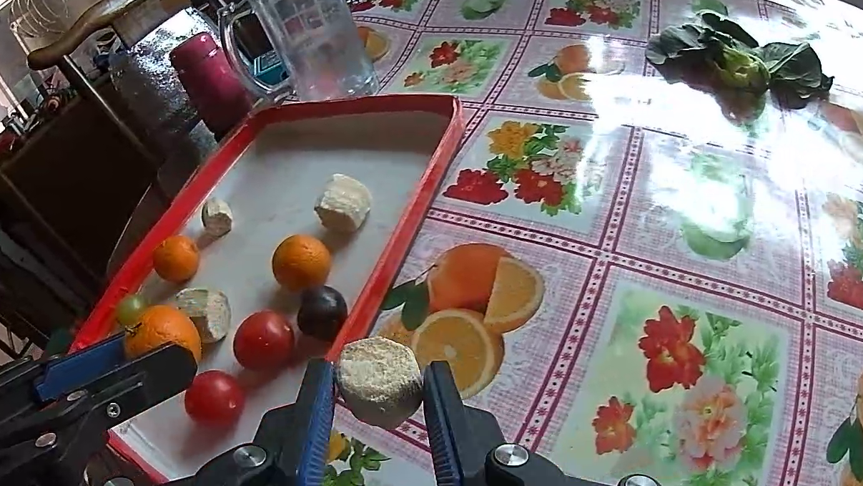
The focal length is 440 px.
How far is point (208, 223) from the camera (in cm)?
31.6
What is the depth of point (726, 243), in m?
0.18
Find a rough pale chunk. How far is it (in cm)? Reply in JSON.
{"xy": [206, 307], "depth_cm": 23.7}
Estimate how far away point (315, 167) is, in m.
0.34
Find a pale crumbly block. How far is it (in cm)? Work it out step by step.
Location: (377, 371)
Endpoints: (366, 338), (394, 428)
Apparent size = sqrt((394 - 366)^2 + (428 - 338)^2) = 94 px
Actual size ≈ 2.7 cm
Depth = focal length * actual size / apparent size = 440 * 2.7 / 94 = 12.6 cm
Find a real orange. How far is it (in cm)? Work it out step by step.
Location: (302, 261)
Endpoints: (272, 263), (330, 263)
Apparent size = 330 - 272 = 58 px
Actual size ≈ 3.4 cm
Depth = focal length * actual size / apparent size = 440 * 3.4 / 58 = 25.8 cm
